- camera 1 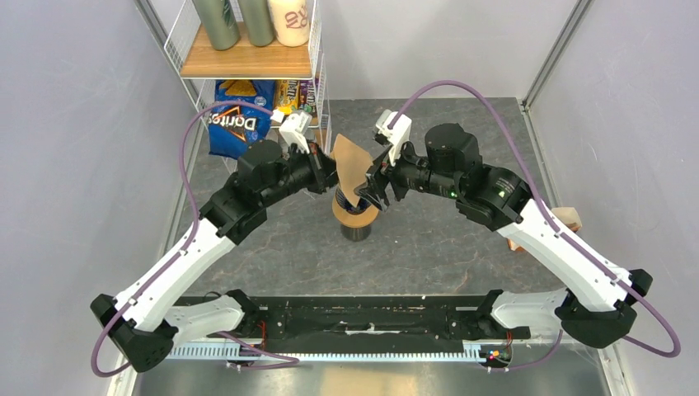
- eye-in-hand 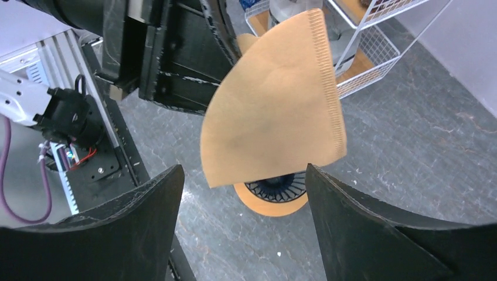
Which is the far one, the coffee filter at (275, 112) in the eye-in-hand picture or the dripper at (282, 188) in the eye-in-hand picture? the dripper
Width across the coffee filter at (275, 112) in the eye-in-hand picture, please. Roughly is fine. 8 cm
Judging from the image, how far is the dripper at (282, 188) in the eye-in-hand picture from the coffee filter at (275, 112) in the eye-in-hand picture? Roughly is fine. 19 cm
